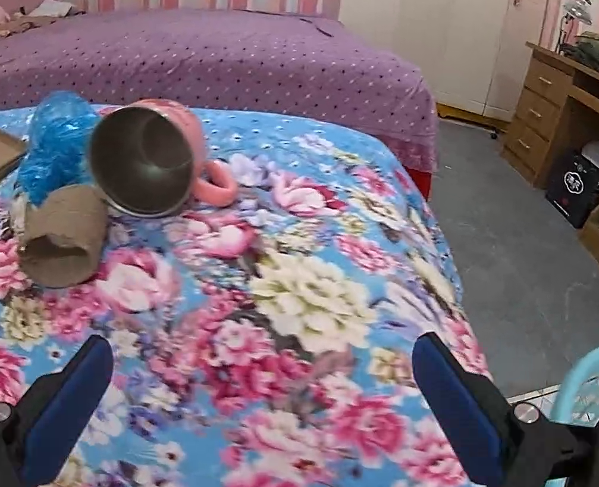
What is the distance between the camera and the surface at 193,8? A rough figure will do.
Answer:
224 centimeters.
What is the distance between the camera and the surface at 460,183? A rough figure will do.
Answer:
154 centimeters.
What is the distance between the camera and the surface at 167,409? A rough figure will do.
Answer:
14 centimeters.
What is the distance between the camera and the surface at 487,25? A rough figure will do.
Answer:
194 centimeters.
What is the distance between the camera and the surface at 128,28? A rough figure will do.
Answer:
106 centimeters.
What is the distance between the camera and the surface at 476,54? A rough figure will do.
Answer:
207 centimeters.
